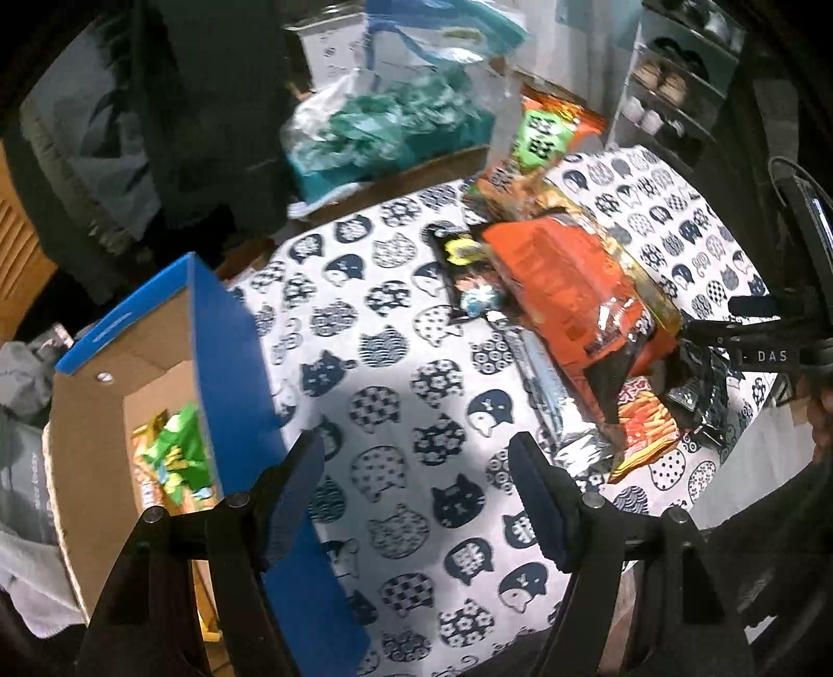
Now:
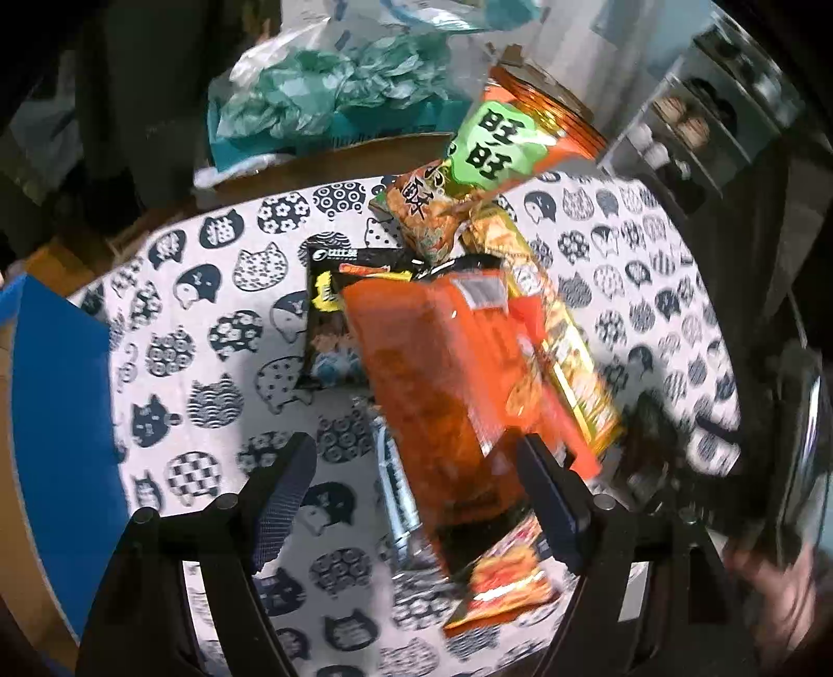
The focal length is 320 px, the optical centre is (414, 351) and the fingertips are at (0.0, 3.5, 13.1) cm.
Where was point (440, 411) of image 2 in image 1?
[567, 284]
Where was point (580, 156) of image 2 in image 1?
[594, 133]
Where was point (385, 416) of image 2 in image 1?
[528, 312]
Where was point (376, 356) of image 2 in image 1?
[516, 266]
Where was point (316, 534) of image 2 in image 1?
[486, 436]
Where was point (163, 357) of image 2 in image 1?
[328, 322]
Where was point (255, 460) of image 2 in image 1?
[427, 384]
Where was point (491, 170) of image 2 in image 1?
[544, 154]
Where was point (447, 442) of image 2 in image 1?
[577, 302]
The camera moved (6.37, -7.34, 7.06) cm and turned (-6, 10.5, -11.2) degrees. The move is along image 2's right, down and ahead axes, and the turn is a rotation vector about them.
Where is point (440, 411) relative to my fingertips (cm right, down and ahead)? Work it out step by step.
In image 1: (567, 284)
Lens distortion: significant, but it mostly cancels in the depth
Corrected for the turn = (567, 284) rotated by (6, -10.5, 11.2) degrees = (515, 279)
Disparity in y = 279 - 411 = -132 px
Pixels from centre = 279 - 351 = -72 px
Depth = (focal length × move down - pixels from centre × move ahead) / disparity = (320 × (-7.34) - (-72) × 7.06) / (-132) = (-2348.8 - (-508.32)) / (-132) = -1840.48 / (-132) = 13.9 cm
Right of the camera = (x - centre x) × depth / focal length = (440 - 414) × 13.9 / 320 = 1.1 cm
Down from the camera = (y - centre y) × depth / focal length = (411 - 351) × 13.9 / 320 = 2.6 cm
From the fingertips = (right, down, depth) - fingertips = (1.1, 2.6, 13.9) - (0.0, 3.5, 13.1) = (1.1, -0.9, 0.8) cm
Between the fingers? maybe
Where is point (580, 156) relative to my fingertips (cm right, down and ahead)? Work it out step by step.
In image 1: (594, 133)
Lens distortion: too large to triangulate
Depth ≈ 14.7 cm
Right of the camera ≈ 10.0 cm
Down from the camera ≈ -11.7 cm
From the fingertips = (right, down, depth) - fingertips = (10.0, -11.7, 14.7) - (0.0, 3.5, 13.1) = (10.0, -15.2, 1.6) cm
Between the fingers? no
